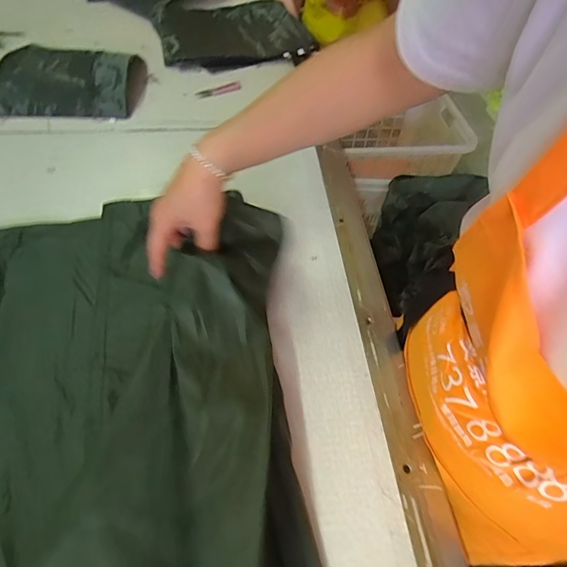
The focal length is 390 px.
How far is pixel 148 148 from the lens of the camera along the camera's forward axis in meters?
0.710

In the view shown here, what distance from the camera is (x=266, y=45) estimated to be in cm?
93.7

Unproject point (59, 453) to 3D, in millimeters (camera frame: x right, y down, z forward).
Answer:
(-234, 177, 403)

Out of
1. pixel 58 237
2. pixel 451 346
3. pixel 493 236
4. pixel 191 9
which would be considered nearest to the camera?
pixel 493 236

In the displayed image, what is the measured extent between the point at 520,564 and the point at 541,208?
37.7cm

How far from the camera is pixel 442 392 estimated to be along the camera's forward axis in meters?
0.372

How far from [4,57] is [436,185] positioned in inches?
49.95

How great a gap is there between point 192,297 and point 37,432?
227mm

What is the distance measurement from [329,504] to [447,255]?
3.181ft

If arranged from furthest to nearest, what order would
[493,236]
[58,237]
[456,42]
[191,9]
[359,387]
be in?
[191,9] > [58,237] > [359,387] > [456,42] > [493,236]

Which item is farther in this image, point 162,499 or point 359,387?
point 359,387

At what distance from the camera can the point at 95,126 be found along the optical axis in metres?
0.723

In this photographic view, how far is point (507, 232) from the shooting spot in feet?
0.740

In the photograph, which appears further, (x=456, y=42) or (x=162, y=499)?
(x=162, y=499)

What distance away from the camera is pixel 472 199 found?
4.265ft

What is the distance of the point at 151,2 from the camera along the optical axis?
1008 mm

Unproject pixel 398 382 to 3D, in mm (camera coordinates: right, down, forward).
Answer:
(138, 119, 469)

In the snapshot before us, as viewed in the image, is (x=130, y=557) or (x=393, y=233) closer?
(x=130, y=557)

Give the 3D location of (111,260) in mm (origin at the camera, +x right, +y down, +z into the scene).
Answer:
(-236, -32, 530)

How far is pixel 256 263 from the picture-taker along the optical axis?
0.450 meters

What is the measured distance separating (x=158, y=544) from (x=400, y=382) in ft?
0.997

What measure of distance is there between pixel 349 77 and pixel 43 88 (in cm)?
65.9

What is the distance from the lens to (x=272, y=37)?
3.170ft
